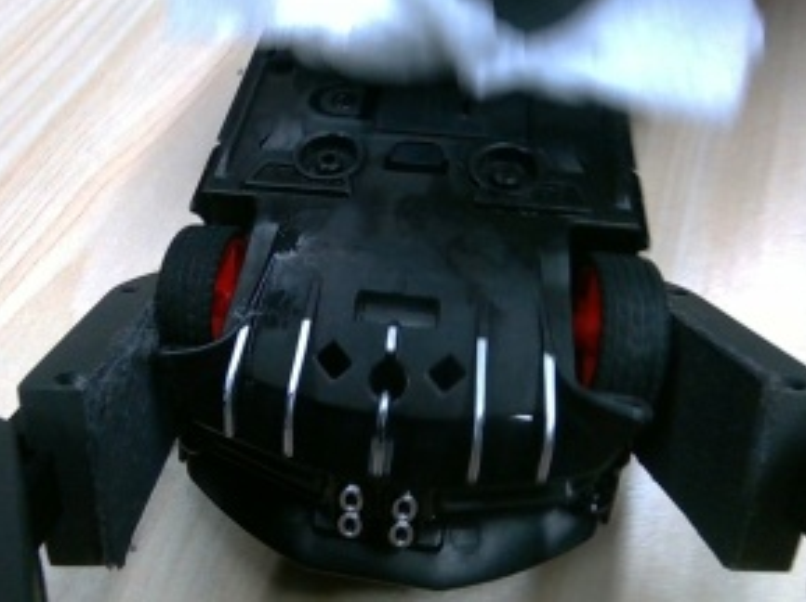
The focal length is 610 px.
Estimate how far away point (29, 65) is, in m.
0.166
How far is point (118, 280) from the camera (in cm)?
13.0
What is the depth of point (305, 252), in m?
0.078
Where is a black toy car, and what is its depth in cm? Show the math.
Pixel: (411, 313)
Edges: (157, 284), (662, 375)
Size in the image = √((662 - 157)² + (375 - 284)²) = 513 px
Actual size ≈ 6.5 cm
Depth = focal length · actual size / size in the image = 610 · 6.5 / 513 = 7.7 cm
